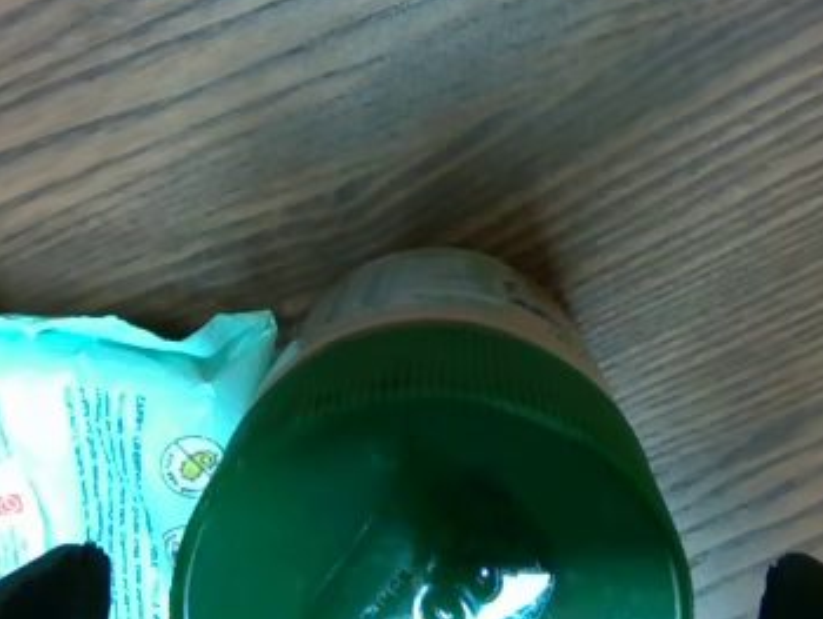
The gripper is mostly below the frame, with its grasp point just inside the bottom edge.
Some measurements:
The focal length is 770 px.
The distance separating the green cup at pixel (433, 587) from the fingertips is 0.6cm.
